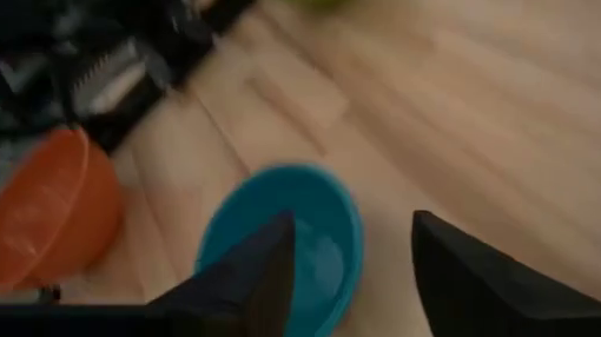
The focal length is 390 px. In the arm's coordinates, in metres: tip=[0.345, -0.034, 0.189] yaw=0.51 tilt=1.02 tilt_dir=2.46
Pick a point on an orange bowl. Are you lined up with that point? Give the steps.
Orange bowl: at (67, 219)
Where the gripper would land, going straight down: (485, 320)
Offset right in the picture ~ -0.385 m
Offset up in the picture ~ 0.115 m
Picture right, in the arm's axes = (cos(yaw), sin(yaw)) = (cos(0.51), sin(0.51)) = (0.873, 0.488)
Picture up, in the arm's axes = (-sin(yaw), cos(yaw)) = (-0.488, 0.873)
Move = offset right * picture right + offset up * picture up = -0.385 * (0.873, 0.488) + 0.115 * (-0.488, 0.873) = (-0.392, -0.087) m
Goal = tip + move = (0.345, -0.034) + (-0.392, -0.087) = (-0.047, -0.121) m
Length of the move = sqrt((-0.392)**2 + (-0.087)**2) = 0.402 m
Lined up (within 0.02 m)? 0.402 >= 0.02, so no
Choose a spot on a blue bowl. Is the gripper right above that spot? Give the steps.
Blue bowl: at (297, 189)
Where the gripper would land, going straight down: (485, 320)
Offset right in the picture ~ -0.122 m
Offset up in the picture ~ 0.107 m
Picture right, in the arm's axes = (cos(yaw), sin(yaw)) = (cos(0.51), sin(0.51)) = (0.873, 0.488)
Picture up, in the arm's axes = (-sin(yaw), cos(yaw)) = (-0.488, 0.873)
Move = offset right * picture right + offset up * picture up = -0.122 * (0.873, 0.488) + 0.107 * (-0.488, 0.873) = (-0.159, 0.034) m
Goal = tip + move = (0.345, -0.034) + (-0.159, 0.034) = (0.186, 0.000) m
Length of the move = sqrt((-0.159)**2 + 0.034**2) = 0.163 m
Lined up (within 0.02 m)? 0.163 >= 0.02, so no
